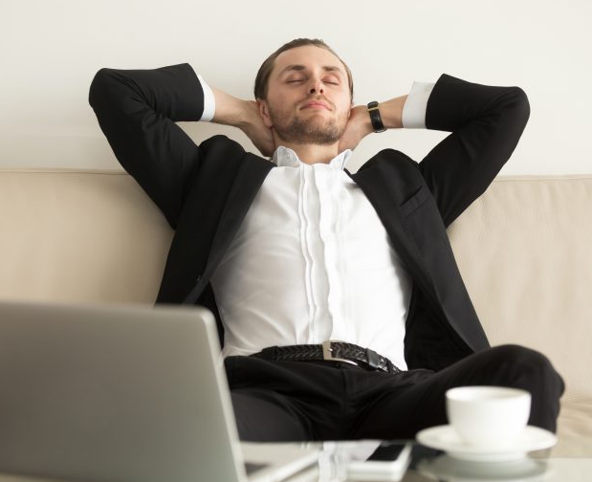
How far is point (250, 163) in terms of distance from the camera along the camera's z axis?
82.7 inches

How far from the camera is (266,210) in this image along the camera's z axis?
2060 mm

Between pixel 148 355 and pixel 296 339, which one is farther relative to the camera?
pixel 296 339

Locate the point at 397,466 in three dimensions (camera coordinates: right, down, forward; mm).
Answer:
(121, 270, 1044)

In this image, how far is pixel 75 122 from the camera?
99.5 inches

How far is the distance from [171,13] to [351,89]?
593mm

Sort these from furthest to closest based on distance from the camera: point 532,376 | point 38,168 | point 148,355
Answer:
point 38,168 → point 532,376 → point 148,355

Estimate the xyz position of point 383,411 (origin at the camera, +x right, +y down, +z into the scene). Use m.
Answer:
(0.16, 0.31, 1.57)

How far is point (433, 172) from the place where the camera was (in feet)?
7.12

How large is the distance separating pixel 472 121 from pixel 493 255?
37 centimetres

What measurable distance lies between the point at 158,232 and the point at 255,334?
40cm

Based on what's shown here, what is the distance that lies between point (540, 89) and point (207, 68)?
979mm

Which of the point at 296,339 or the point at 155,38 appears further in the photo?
the point at 155,38

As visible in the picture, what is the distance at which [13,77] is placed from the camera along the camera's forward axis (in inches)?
100

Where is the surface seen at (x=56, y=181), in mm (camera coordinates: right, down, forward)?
(-595, -149, 2169)

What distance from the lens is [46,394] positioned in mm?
984

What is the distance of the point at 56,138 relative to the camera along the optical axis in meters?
2.53

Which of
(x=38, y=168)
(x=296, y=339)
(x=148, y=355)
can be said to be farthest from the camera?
(x=38, y=168)

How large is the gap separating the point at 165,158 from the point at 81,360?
121 centimetres

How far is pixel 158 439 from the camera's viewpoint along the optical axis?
3.12 ft

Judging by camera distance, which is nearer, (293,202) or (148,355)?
(148,355)

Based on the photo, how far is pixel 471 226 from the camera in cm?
216

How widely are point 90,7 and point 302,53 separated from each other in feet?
2.24
